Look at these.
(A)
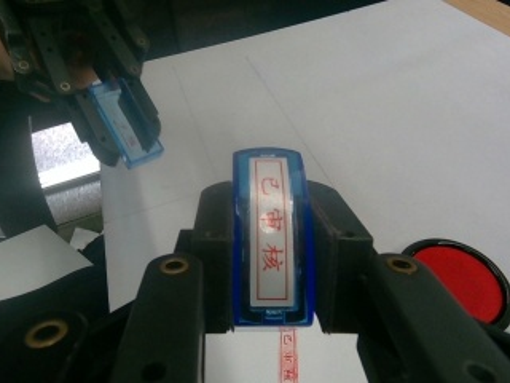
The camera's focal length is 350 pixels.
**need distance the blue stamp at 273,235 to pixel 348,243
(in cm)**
My estimate is 1.7 cm.

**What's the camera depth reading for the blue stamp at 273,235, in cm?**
It's roughly 8.2 cm from the lens.

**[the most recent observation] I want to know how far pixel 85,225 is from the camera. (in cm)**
Pixel 85,225 sits about 112.3 cm away.

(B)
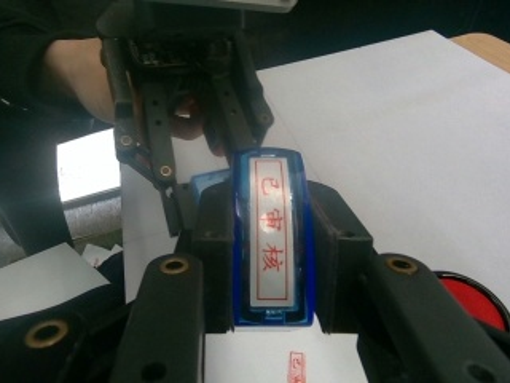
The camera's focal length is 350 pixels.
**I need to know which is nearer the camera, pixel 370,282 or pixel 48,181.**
Pixel 370,282.

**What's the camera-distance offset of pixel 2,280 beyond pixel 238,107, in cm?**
About 12.6 cm.

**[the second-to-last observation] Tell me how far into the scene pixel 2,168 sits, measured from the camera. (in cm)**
37.8 cm from the camera.

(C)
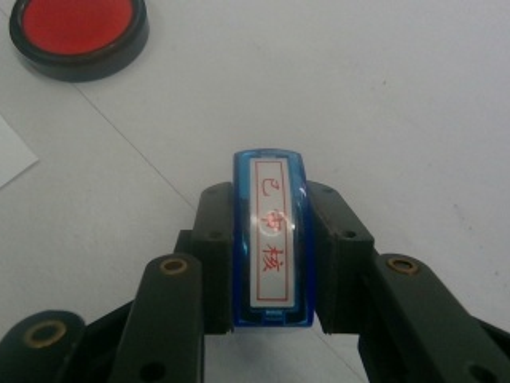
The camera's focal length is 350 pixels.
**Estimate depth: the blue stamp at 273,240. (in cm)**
8.3 cm from the camera.

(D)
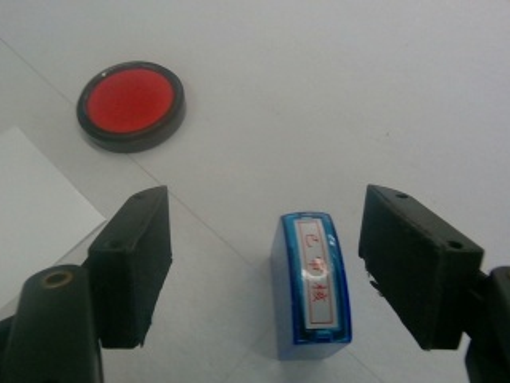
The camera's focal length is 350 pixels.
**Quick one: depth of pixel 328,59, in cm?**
The camera is 25.1 cm from pixel 328,59.

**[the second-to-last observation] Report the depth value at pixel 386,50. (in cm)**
Approximately 19.4 cm.

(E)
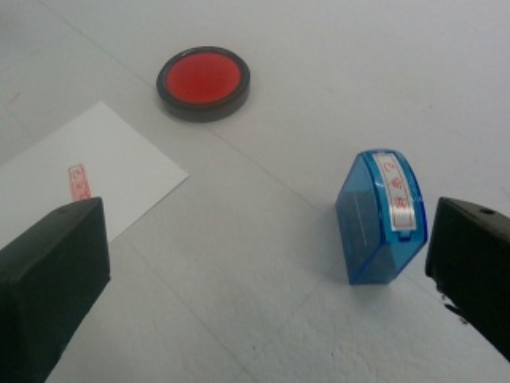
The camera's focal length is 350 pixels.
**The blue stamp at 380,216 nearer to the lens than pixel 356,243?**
Yep.

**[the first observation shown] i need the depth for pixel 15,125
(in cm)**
Approximately 35.5 cm.

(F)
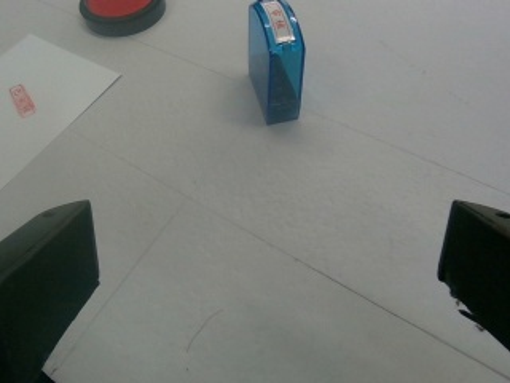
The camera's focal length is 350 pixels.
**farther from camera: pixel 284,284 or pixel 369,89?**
Pixel 369,89 is further.

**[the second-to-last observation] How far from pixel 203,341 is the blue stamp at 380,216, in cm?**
approx 10.3 cm

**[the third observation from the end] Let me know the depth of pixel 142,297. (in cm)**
It's 7.3 cm away.

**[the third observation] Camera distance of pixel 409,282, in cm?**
Its depth is about 6.7 cm.

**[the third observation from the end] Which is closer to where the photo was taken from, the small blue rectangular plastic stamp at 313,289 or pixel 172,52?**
The small blue rectangular plastic stamp at 313,289 is in front.

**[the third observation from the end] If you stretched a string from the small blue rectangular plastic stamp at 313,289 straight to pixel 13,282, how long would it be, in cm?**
Straight line: 15.4 cm.

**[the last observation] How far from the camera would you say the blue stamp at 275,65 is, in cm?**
Its depth is about 18.1 cm.

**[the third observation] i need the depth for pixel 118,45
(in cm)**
16.6 cm from the camera.

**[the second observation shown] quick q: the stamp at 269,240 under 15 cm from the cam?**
Yep.

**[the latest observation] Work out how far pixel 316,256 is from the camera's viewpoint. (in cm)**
Roughly 17.7 cm.

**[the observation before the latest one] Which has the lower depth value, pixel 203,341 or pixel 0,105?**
The closer one is pixel 203,341.

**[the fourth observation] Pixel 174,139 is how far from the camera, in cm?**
Roughly 21.5 cm.

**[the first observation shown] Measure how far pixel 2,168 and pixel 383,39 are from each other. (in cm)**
Looks like 48.6 cm.

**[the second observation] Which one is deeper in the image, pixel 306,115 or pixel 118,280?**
It's pixel 306,115.

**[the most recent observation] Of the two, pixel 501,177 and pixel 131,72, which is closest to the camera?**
Pixel 501,177.

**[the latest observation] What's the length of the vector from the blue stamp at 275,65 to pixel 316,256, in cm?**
Around 10.1 cm.

